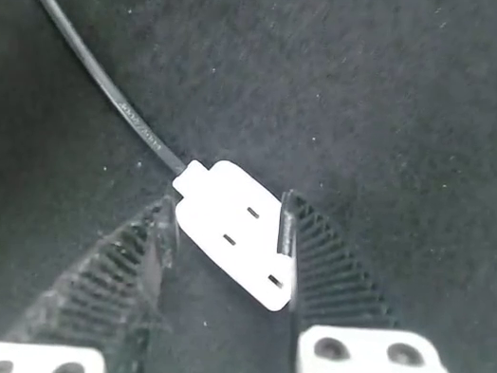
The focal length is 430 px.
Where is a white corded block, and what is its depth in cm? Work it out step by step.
Location: (228, 213)
Edges: (212, 260), (273, 195)
Size in pixels = √((273 - 212)² + (260 - 195)²) = 89 px
True size ≈ 3.2 cm
Depth = focal length · true size / size in pixels = 430 · 3.2 / 89 = 15.5 cm
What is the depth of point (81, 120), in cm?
14.8
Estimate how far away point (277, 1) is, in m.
0.155
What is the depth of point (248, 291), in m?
0.163
